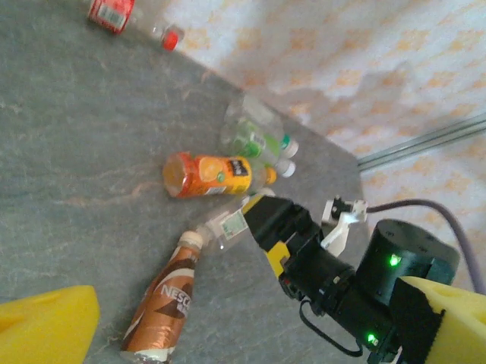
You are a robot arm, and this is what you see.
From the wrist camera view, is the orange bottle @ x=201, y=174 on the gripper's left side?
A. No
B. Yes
B
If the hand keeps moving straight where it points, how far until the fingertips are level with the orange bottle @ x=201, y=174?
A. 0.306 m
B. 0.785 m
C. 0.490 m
A
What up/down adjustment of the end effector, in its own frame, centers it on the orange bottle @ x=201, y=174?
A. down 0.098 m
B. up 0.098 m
A
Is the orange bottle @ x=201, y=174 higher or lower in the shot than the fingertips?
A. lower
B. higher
B
